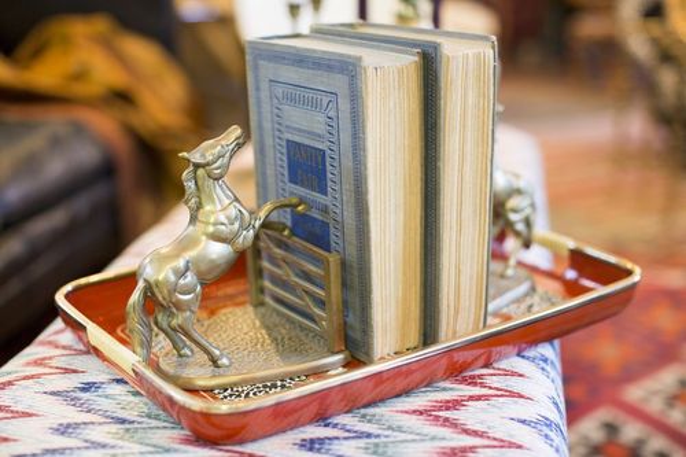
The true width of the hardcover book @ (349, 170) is 11.8 centimeters.
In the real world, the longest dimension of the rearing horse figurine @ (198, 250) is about 17.1 centimeters.
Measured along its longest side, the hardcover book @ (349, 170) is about 22.9 centimeters.
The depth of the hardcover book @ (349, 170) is 94.8 centimeters.
